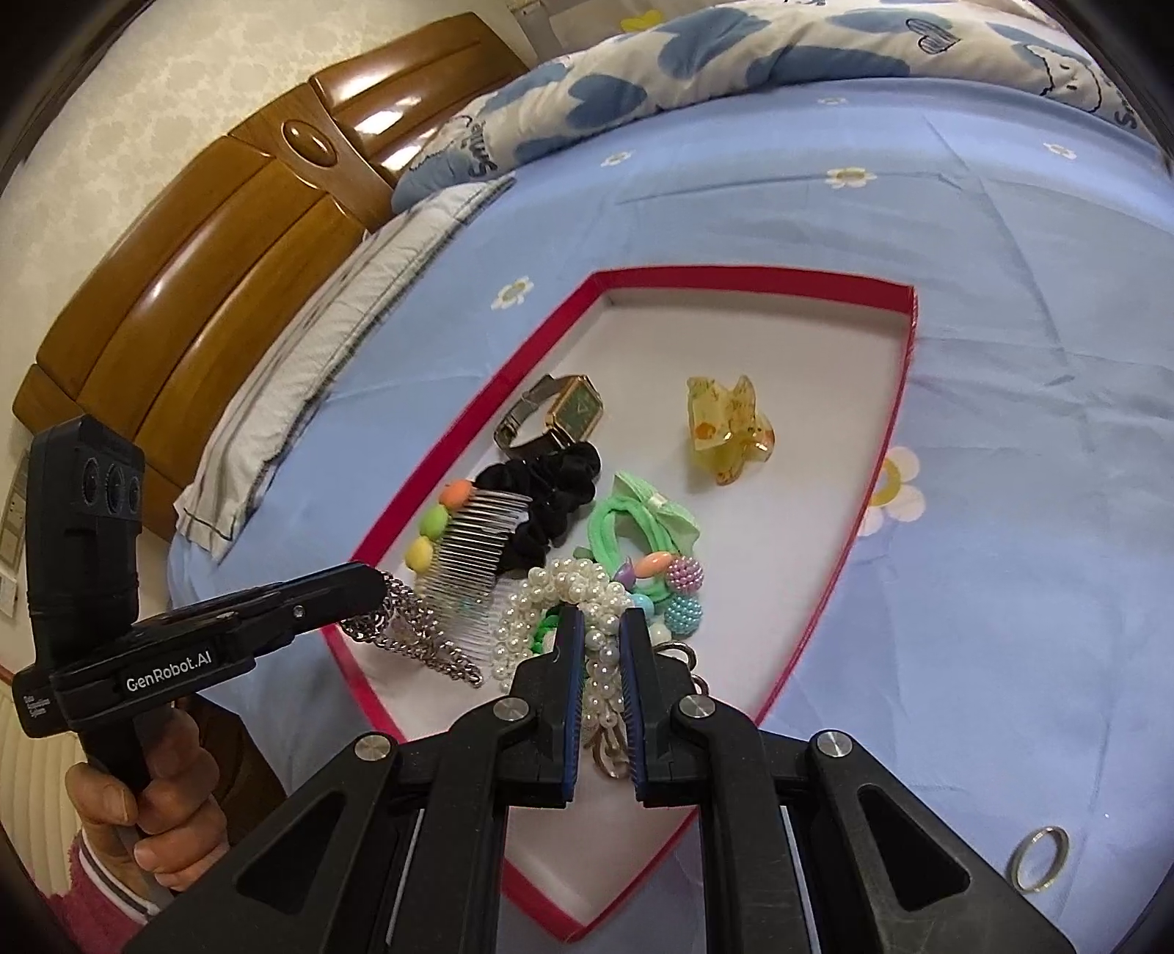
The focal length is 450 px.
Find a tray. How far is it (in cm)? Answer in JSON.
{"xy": [821, 343], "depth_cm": 19.4}
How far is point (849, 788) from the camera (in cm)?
5.4
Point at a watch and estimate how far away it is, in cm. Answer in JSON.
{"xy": [577, 409], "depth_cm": 22.6}
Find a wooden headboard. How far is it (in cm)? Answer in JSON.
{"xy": [254, 263], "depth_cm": 64.3}
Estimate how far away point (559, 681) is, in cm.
9.0
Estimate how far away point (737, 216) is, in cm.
28.7
